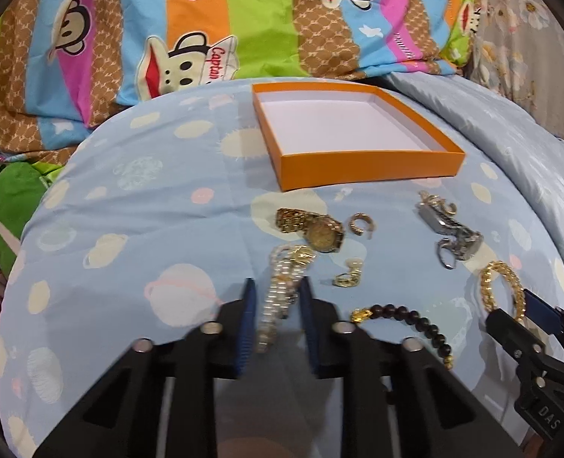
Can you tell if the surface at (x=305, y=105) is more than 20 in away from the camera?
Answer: Nope
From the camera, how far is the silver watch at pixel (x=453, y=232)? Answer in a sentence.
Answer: The silver watch at pixel (x=453, y=232) appears at a camera distance of 5.8 in.
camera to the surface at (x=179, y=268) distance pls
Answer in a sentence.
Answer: From where the picture was taken, the surface at (x=179, y=268) is about 5.3 in away.
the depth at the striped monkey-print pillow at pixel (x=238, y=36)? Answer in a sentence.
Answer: Along the camera's viewing axis, the striped monkey-print pillow at pixel (x=238, y=36) is 13.7 in out.
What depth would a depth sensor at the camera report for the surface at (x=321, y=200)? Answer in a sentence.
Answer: The camera is separated from the surface at (x=321, y=200) by 6.8 in.
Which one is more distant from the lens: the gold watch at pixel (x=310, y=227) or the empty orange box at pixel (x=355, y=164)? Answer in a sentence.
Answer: Looking at the gold watch at pixel (x=310, y=227) and the empty orange box at pixel (x=355, y=164), the one further back is the empty orange box.
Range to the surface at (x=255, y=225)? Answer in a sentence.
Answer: Seen from the camera, the surface at (x=255, y=225) lies at a depth of 6.2 in.
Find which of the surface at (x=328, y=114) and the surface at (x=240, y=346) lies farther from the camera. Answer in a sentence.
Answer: Depth comparison of the surface at (x=328, y=114) and the surface at (x=240, y=346): the farther is the surface at (x=328, y=114).
